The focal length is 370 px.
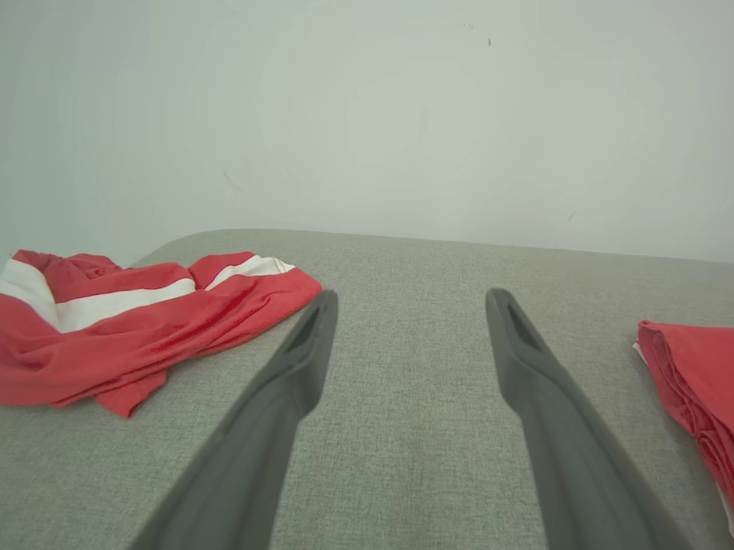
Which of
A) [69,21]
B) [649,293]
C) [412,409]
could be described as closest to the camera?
[412,409]

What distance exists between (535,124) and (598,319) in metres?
0.377

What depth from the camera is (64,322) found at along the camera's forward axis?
0.926ft

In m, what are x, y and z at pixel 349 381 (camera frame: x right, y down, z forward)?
(-0.011, 0.073, 0.249)

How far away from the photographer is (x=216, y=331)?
0.907ft

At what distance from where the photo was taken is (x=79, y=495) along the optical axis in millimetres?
196

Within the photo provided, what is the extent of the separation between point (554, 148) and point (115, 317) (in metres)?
0.603

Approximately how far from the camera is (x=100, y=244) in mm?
738

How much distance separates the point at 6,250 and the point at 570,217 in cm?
107.5

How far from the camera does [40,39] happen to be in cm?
59.7

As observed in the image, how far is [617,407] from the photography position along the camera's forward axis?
0.724ft

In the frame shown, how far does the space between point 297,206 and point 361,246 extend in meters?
0.251

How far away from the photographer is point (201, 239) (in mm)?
525

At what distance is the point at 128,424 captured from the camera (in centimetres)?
23.2

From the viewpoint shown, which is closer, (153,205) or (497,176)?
(497,176)

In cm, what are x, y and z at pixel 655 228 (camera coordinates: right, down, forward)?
(50.7, -8.3, 59.1)

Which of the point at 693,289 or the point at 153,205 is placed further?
the point at 153,205

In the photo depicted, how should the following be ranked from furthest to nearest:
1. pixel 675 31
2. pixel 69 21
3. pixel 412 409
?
1. pixel 69 21
2. pixel 675 31
3. pixel 412 409

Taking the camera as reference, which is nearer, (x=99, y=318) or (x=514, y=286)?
(x=99, y=318)

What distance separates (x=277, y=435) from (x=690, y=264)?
22.16 inches

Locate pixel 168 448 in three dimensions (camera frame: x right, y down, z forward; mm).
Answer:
(-113, 100, 217)

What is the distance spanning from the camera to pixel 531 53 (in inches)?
20.35

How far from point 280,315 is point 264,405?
24.1 cm
